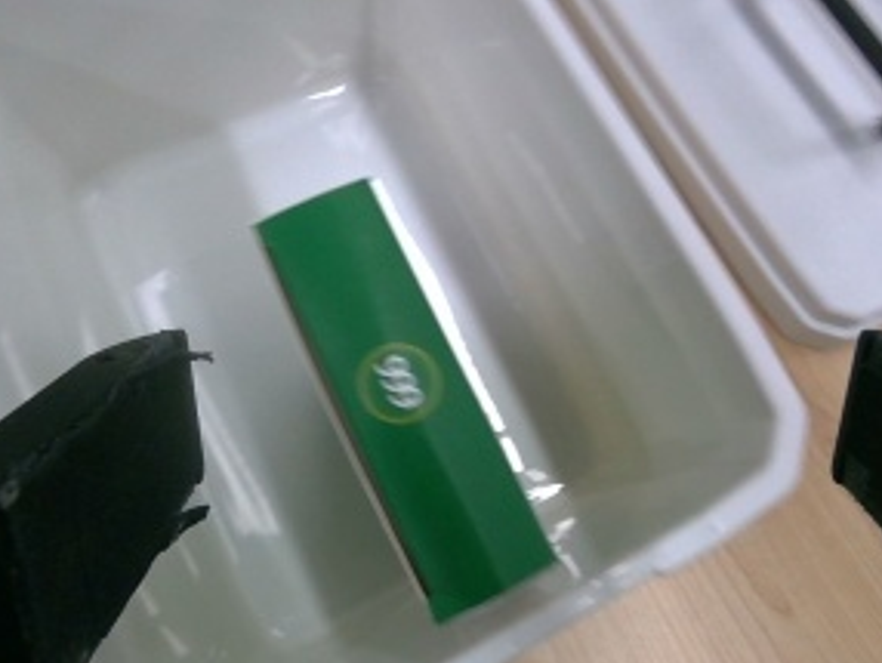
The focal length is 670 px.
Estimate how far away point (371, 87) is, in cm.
31.2
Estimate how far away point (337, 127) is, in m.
0.310
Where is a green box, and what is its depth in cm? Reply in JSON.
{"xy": [420, 433], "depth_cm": 13.4}
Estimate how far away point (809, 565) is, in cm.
27.8
